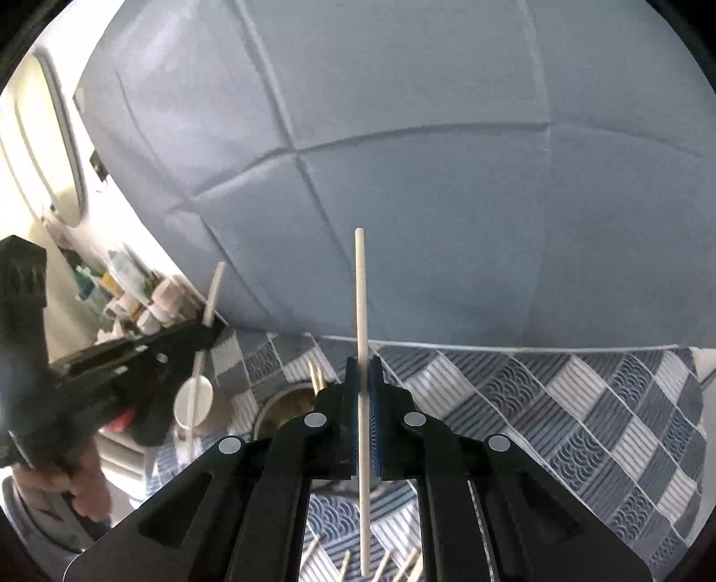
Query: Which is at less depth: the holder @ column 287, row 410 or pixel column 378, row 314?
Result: the holder @ column 287, row 410
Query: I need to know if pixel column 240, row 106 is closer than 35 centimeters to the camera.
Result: yes
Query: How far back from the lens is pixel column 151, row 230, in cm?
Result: 39.0 centimeters
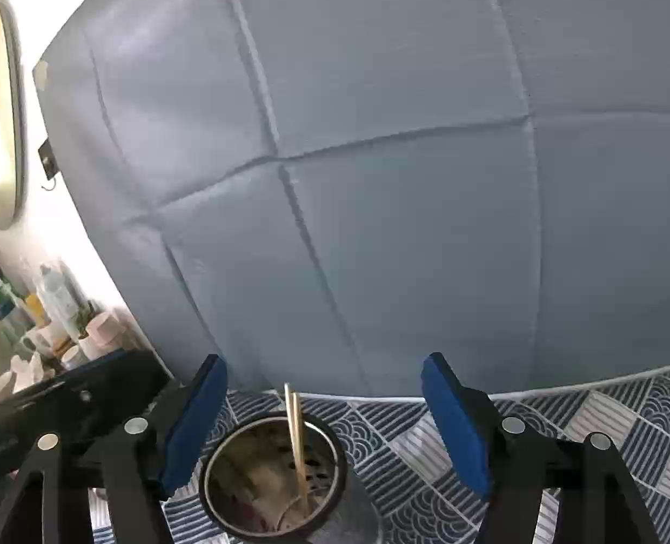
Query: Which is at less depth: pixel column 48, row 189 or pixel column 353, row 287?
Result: pixel column 353, row 287
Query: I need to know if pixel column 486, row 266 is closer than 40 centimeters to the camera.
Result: yes
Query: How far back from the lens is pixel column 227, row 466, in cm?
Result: 21.3 centimeters
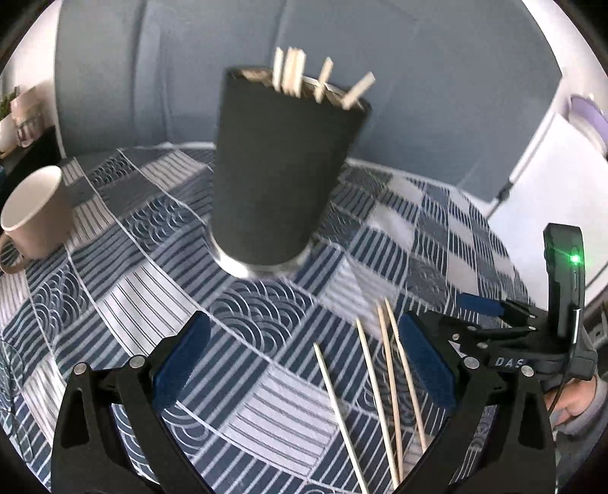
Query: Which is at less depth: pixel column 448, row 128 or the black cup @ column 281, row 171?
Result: the black cup @ column 281, row 171
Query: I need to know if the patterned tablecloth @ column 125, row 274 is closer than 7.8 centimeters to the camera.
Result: no
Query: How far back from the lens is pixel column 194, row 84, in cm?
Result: 24.9 centimeters
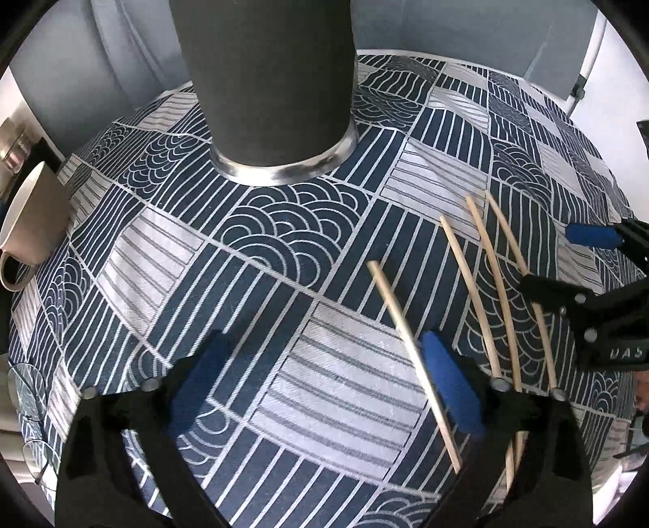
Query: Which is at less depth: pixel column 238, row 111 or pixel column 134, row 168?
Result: pixel column 238, row 111
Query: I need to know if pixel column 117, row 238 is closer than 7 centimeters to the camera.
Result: no
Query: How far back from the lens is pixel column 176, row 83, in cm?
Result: 23.1 centimeters
